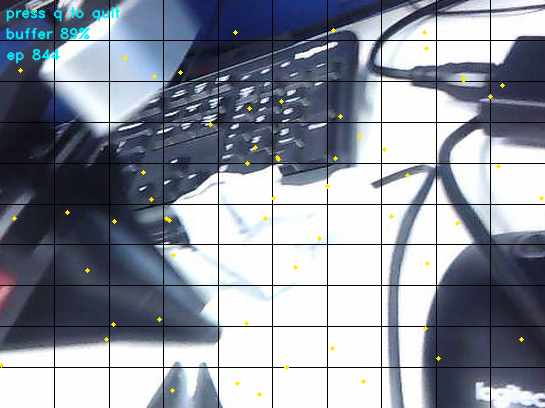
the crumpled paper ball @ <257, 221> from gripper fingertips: 142 mm
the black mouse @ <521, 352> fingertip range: 101 mm
